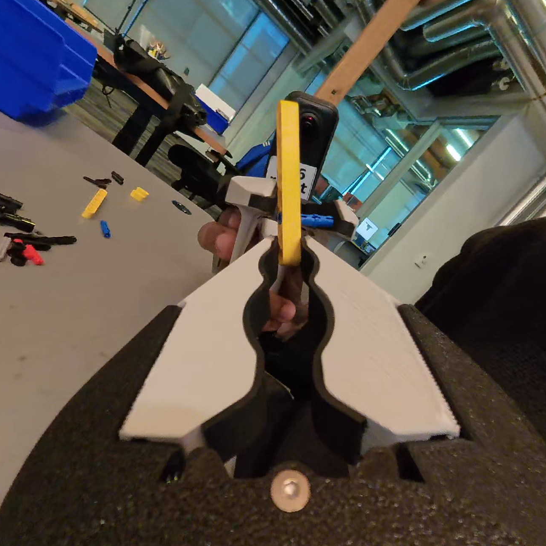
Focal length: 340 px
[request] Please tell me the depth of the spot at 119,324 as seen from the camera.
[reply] Somewhere near 23.0 cm.
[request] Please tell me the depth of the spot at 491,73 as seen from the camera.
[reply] Somewhere near 307.5 cm.
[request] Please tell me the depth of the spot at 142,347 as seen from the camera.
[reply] Somewhere near 8.4 cm.
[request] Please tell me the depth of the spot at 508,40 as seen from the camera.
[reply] Somewhere near 220.2 cm.
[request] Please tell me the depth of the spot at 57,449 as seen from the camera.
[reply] Somewhere near 6.3 cm.
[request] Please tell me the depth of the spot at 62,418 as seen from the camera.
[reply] Somewhere near 6.9 cm.
